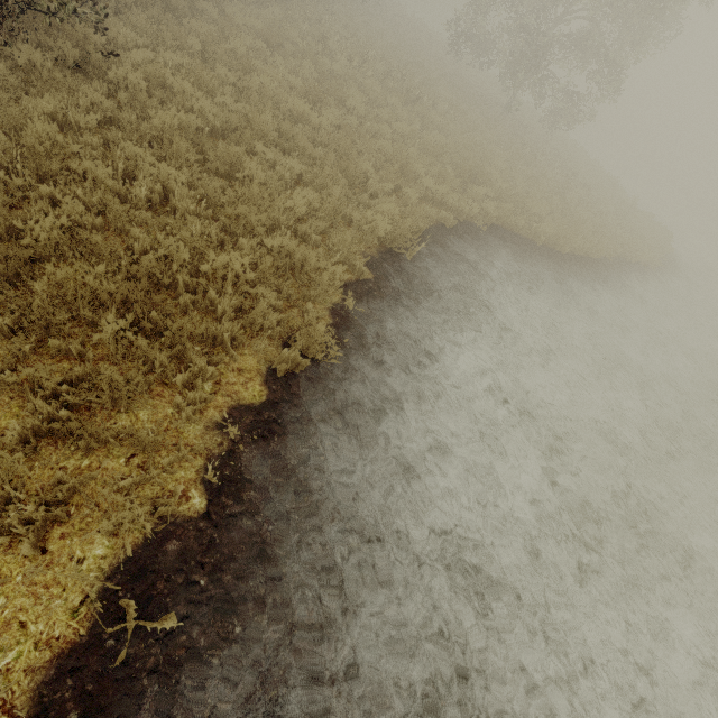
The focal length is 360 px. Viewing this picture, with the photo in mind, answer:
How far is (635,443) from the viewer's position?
7902mm

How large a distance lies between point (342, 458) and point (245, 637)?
2.00 m

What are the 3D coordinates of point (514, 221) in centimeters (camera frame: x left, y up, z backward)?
(-520, 460, -1202)

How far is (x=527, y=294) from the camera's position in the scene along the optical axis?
32.3 feet

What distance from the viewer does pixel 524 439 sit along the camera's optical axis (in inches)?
251

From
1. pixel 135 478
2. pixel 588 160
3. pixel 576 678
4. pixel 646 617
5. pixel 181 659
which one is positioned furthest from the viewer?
pixel 588 160

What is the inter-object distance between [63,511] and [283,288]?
12.1ft

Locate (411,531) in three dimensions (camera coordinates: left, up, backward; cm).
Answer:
(-64, -211, -440)

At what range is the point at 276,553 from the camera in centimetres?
359

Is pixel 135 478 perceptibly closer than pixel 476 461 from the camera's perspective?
Yes

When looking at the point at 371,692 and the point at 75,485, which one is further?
the point at 371,692

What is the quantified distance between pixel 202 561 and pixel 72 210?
4.43 metres

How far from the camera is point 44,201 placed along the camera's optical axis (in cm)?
441

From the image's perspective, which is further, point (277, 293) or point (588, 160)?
point (588, 160)

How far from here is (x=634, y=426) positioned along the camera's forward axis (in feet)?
27.2

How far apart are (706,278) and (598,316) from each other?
62.8 ft

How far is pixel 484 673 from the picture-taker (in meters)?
3.85

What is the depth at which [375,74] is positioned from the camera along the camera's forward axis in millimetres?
15422

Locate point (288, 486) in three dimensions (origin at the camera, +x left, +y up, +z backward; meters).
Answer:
(0.78, -1.42, -4.01)

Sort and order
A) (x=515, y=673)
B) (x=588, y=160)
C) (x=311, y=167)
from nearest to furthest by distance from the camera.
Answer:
(x=515, y=673) < (x=311, y=167) < (x=588, y=160)

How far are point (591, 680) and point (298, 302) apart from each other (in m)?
6.24

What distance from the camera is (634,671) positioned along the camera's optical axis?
466 centimetres
